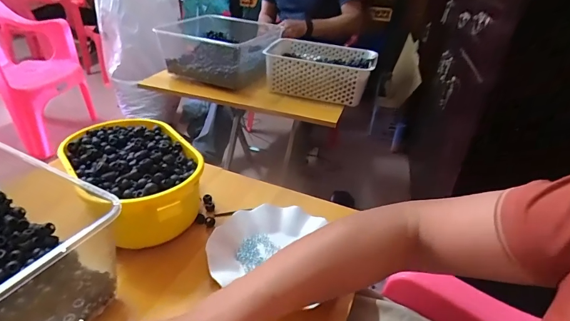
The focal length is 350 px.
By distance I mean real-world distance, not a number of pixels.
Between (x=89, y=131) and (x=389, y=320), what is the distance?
0.530 m

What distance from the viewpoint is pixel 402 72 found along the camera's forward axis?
180.7cm

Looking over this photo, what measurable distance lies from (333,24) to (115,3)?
0.969 meters

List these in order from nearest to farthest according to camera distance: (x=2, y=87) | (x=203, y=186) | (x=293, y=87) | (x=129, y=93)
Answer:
(x=203, y=186)
(x=293, y=87)
(x=2, y=87)
(x=129, y=93)

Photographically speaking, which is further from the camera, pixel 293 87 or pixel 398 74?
pixel 398 74

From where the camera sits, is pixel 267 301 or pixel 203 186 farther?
pixel 203 186

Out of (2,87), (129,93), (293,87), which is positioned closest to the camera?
(293,87)

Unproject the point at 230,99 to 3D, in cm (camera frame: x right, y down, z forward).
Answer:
(-15.2, -16.9, 97.6)

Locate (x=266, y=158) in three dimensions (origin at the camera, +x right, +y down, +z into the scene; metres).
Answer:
(-0.090, -0.008, 1.658)

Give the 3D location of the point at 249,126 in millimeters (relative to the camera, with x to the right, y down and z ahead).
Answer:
(-208, -199, 2034)

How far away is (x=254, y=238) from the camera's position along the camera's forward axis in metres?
0.512

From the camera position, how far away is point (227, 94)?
0.993 meters

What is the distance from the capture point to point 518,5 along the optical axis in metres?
0.737

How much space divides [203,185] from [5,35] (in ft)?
7.390

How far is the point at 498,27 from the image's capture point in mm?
769

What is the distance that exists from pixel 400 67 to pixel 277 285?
1.677 metres

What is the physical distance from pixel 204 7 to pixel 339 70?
1189mm

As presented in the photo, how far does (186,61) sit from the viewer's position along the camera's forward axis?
3.588 ft

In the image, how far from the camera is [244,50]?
3.532ft

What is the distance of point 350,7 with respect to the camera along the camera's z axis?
5.120ft

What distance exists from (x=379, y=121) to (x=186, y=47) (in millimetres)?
1175

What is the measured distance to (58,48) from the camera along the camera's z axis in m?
1.756

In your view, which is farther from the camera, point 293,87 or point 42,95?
point 42,95
